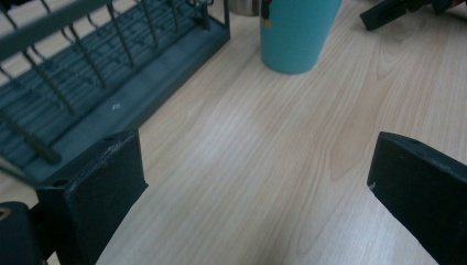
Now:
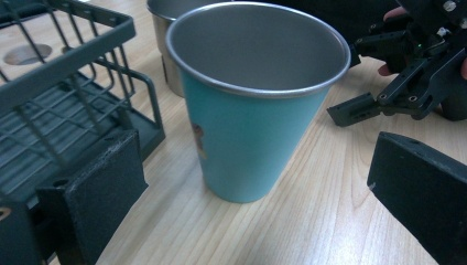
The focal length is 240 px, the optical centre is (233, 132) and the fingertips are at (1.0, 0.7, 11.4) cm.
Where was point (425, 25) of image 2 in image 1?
out of view
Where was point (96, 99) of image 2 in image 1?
[181, 4]
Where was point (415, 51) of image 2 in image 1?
out of view
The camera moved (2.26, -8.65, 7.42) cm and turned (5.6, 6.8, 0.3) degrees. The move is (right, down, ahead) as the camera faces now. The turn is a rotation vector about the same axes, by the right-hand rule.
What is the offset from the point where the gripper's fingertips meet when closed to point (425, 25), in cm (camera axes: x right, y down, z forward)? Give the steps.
Match in image 1: out of view, so can't triangulate
Depth ~ 19.6 cm
Right of the camera ~ 15.9 cm
Down from the camera ~ -8.8 cm
Offset = (right, down, depth) - fingertips = (15.9, -8.8, 19.6) - (1.0, 0.7, 11.4) = (14.9, -9.5, 8.2) cm
Between the fingers? no
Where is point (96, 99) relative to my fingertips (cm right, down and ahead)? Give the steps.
Match in image 1: (181, 4)
Lens distortion: small
Without the rotation = (181, 4) rotated by (-5.6, -6.8, -0.3) degrees = (153, 29)
Disparity in y = 29 - 99 = -70 px
Pixels from centre = 29 - 132 = -103 px
Depth = (focal length * move down - pixels from centre * move ahead) / disparity = (240 * (-8.65) - (-103) * 7.42) / (-70) = (-2076 - (-764.26)) / (-70) = -1311.74 / (-70) = 18.7 cm
Right of the camera = (x - centre x) * depth / focal length = (96 - 233) * 18.7 / 240 = -10.7 cm
Down from the camera = (y - centre y) * depth / focal length = (99 - 132) * 18.7 / 240 = -2.6 cm
Offset = (right, down, depth) - fingertips = (-10.7, -2.6, 18.7) - (1.0, 0.7, 11.4) = (-11.7, -3.3, 7.3) cm
Between the fingers? no
